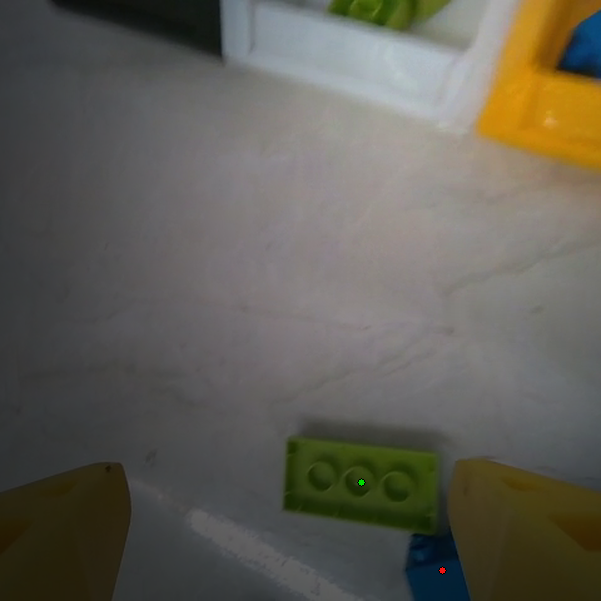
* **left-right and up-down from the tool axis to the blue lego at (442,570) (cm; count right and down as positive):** [5.6, 9.0]
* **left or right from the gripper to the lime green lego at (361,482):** right
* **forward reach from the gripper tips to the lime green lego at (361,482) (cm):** 8.4
